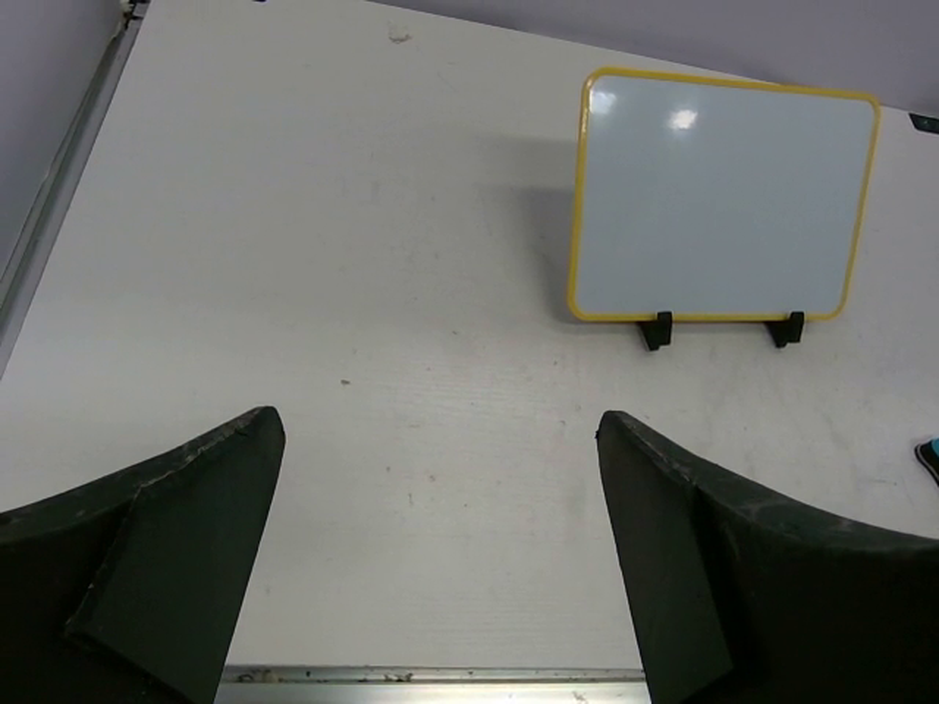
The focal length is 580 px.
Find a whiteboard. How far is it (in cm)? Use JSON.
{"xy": [719, 198], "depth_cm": 51.5}
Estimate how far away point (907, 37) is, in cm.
72.0
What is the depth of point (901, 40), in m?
0.724
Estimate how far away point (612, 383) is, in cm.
52.0
